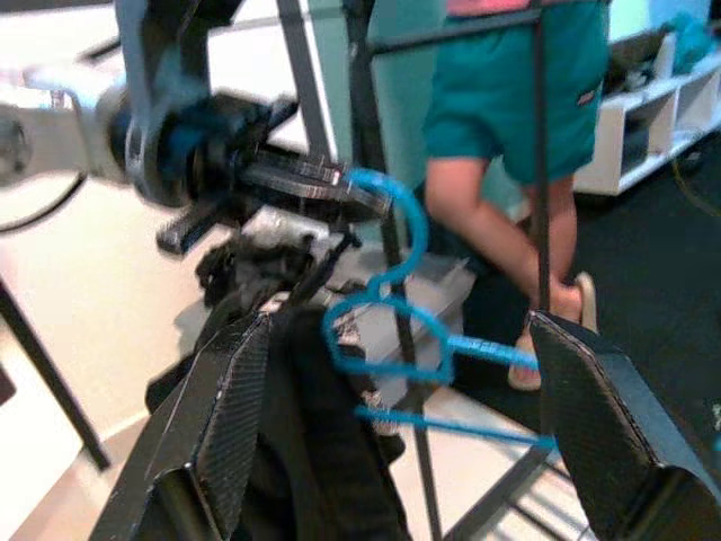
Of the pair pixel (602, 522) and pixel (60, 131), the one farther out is pixel (60, 131).
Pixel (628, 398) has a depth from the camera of 7.4 cm.
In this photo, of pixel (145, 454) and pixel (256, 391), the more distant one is pixel (256, 391).
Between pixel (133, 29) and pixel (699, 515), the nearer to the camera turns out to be pixel (699, 515).
